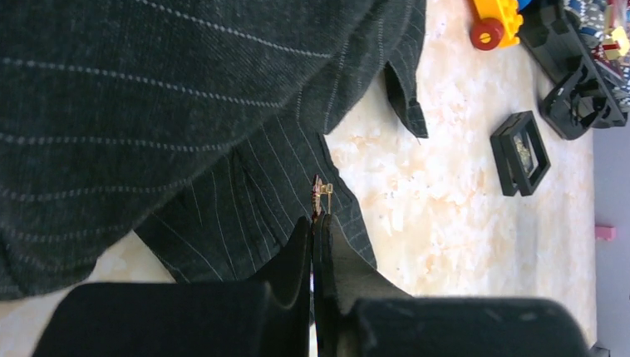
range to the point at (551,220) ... 47.5 cm.
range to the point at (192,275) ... 15.5 cm.
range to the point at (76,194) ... 6.3 cm.
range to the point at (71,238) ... 6.7 cm.
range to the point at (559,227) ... 49.5 cm.
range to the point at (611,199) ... 65.7 cm.
